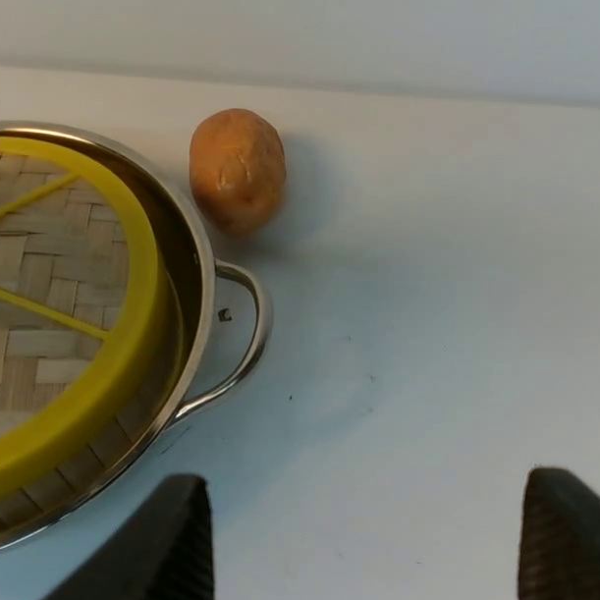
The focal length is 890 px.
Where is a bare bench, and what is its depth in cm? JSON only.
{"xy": [570, 307], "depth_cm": 54.6}
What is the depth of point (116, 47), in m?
0.656
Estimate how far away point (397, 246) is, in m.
0.576
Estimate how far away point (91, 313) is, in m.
0.443
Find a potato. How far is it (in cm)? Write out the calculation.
Location: (237, 169)
Endpoints: (230, 109), (246, 238)
Apparent span = √((246 − 230)² + (238 − 109)²) = 130 px
Real span ≈ 8.3 cm
Distance from the camera = focal length × real span / apparent span = 890 × 8.3 / 130 = 56.8 cm
